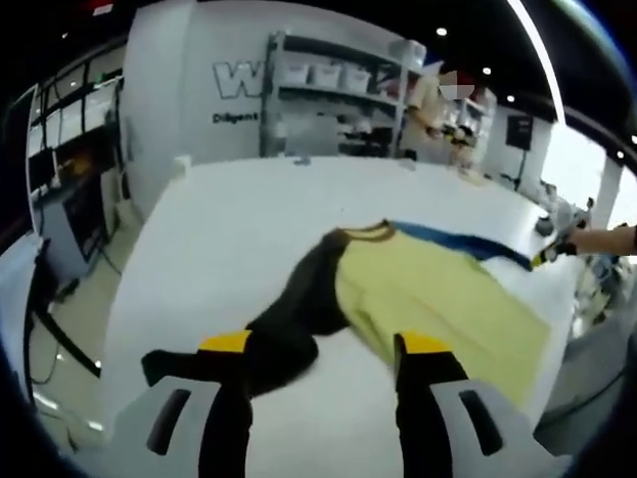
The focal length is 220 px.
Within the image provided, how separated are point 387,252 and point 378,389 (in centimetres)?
25.1

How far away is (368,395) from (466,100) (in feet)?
14.047

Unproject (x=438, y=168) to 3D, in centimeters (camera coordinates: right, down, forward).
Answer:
(82.3, -48.9, 128.5)

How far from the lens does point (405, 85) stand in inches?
78.63

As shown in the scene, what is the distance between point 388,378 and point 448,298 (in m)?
0.174

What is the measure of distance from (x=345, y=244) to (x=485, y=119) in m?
5.137

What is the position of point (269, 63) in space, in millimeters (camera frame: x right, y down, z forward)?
(-573, -1991, 1844)

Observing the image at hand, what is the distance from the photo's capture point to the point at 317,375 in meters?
0.194

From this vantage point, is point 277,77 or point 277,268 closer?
point 277,268

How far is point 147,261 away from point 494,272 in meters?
0.694

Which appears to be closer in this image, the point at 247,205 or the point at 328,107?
the point at 247,205

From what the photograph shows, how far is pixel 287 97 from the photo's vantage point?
220.5 cm

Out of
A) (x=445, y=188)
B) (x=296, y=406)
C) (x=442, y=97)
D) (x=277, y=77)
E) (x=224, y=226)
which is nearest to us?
(x=296, y=406)

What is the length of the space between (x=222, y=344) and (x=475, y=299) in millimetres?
375

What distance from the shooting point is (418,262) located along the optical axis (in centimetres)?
36.4

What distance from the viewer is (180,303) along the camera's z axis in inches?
9.72

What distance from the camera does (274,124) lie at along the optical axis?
1833 mm

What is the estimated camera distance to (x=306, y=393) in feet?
0.574

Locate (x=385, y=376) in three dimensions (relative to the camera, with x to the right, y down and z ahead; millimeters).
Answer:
(72, 148, 193)

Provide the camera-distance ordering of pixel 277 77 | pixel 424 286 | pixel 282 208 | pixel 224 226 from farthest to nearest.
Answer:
pixel 277 77 → pixel 282 208 → pixel 224 226 → pixel 424 286

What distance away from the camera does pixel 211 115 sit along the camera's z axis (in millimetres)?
1961

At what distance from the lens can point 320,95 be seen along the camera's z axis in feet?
7.669

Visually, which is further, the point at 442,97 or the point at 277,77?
the point at 277,77
